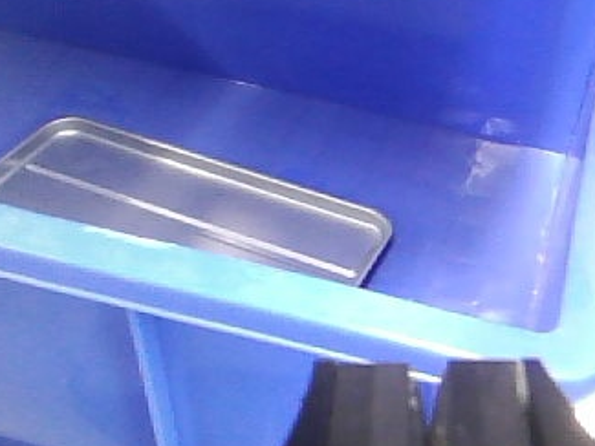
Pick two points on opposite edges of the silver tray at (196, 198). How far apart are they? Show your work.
Physical size ~ 24.2 cm
Edges: (9, 153), (384, 244)
Size in pixels = sqrt((384 - 9)**2 + (244 - 153)**2) = 386 px
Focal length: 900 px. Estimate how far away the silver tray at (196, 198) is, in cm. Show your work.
Distance = focal length * physical size / size in pixels = 900 * 24.2 / 386 = 56.4 cm
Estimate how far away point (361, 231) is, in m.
0.54
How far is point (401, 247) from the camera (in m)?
0.53
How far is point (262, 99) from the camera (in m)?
0.63
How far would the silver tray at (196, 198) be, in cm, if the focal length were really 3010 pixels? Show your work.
Distance = focal length * physical size / size in pixels = 3010 * 24.2 / 386 = 188.7 cm
